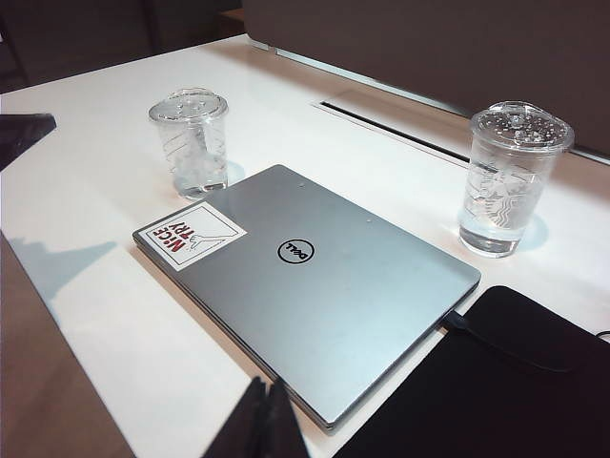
What's the range from the camera to point (327, 66), in cm? Leave out the unit. Answer: 97.9
Can you tell how far point (439, 270) is from the camera, in cm? Leave out the unit. Answer: 45.0
How far does point (123, 122) lie from the point of view of this shot, in cm? Leave out the unit. Answer: 79.0
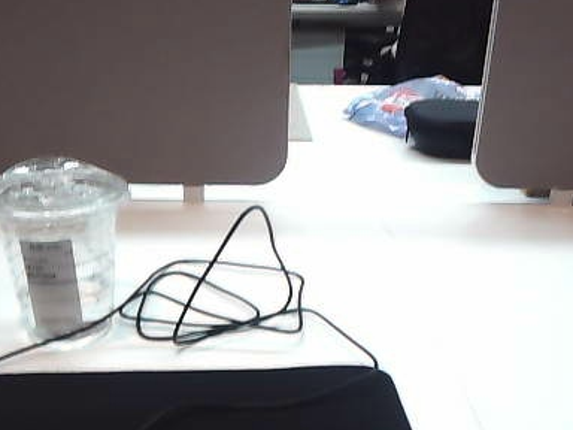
What's the range from the camera to point (72, 338), in cm? Leave out the unit. Answer: 45.2
Can you tell how far point (172, 36) is from the camera, in cm? Leave out the unit. Answer: 66.8
How far does point (267, 172) lie from the point of view of this shot, in cm? Leave out the unit. Answer: 73.1
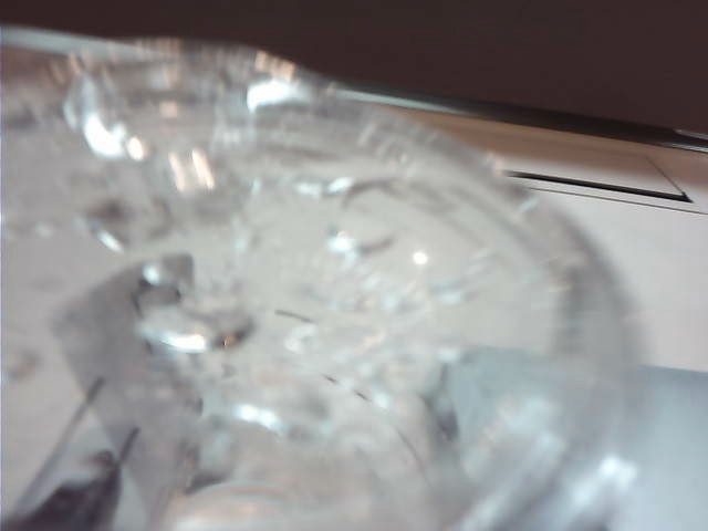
What's the range from the camera to point (610, 229), in cm? Leave out the unit. Answer: 35.4
Can you tell how far point (406, 23) is from the camera, in cm? Leave out the unit. Answer: 46.2
How far does point (602, 143) lie from the point of view of this shot, in cm? Leave out the unit. Answer: 50.8
